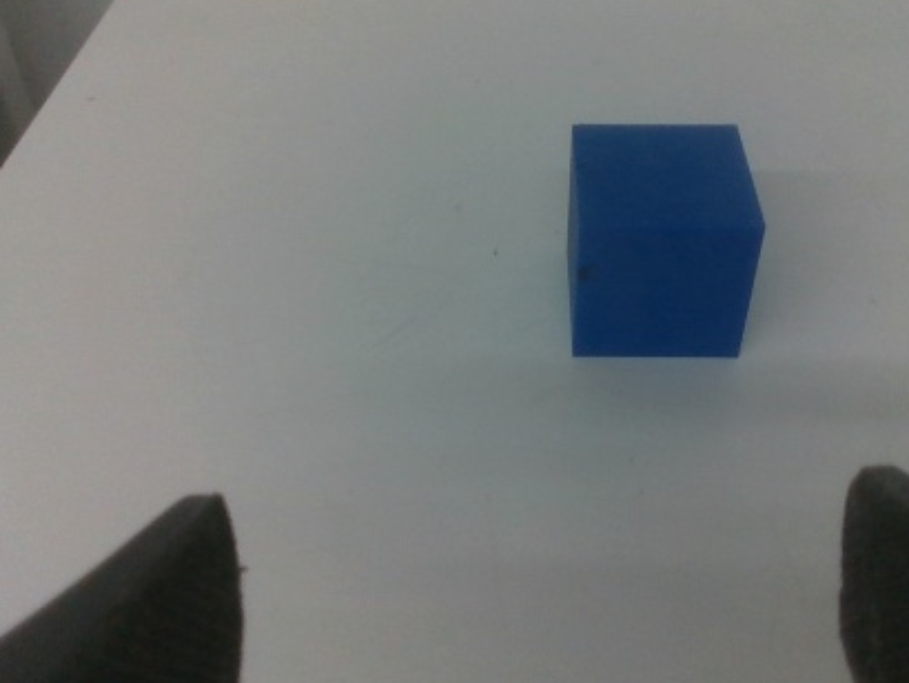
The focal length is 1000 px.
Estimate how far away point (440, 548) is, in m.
0.242
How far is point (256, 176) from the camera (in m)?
0.358
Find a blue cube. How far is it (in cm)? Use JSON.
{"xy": [666, 216], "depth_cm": 25.6}
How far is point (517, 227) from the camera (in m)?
0.336
